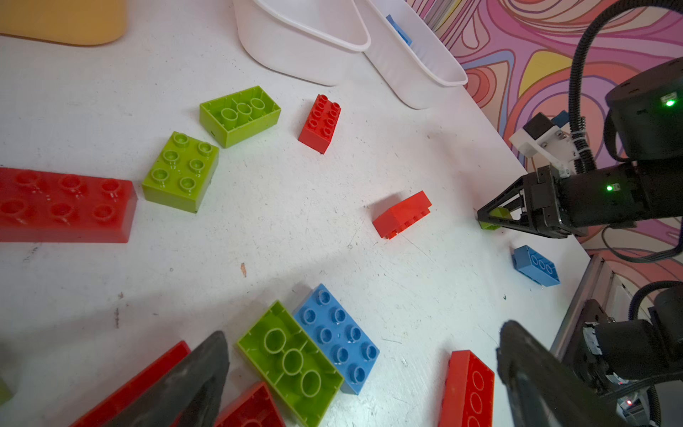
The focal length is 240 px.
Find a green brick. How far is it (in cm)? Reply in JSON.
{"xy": [297, 369], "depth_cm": 14.3}
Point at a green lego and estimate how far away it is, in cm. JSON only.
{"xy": [176, 181], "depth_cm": 16.2}
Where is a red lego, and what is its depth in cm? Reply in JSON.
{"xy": [62, 215], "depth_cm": 12.2}
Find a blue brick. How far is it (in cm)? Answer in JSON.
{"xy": [321, 315], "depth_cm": 16.6}
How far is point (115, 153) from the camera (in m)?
0.17
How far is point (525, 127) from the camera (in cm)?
31.9
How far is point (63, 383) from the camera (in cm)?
11.3
